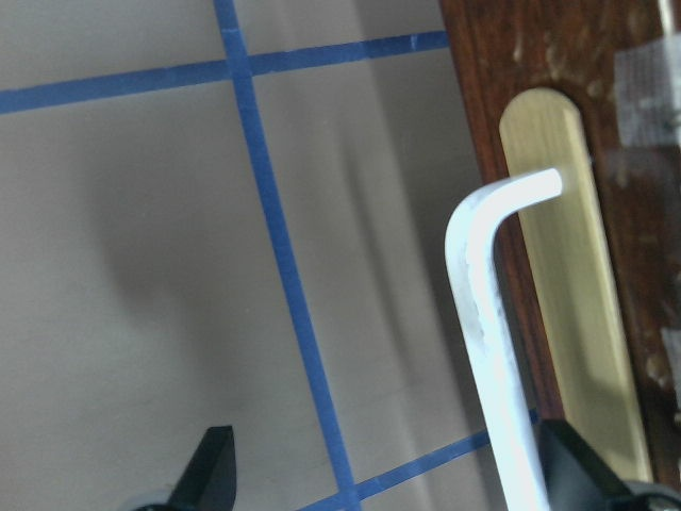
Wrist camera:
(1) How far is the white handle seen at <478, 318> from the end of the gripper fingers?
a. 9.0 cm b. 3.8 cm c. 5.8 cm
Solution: c
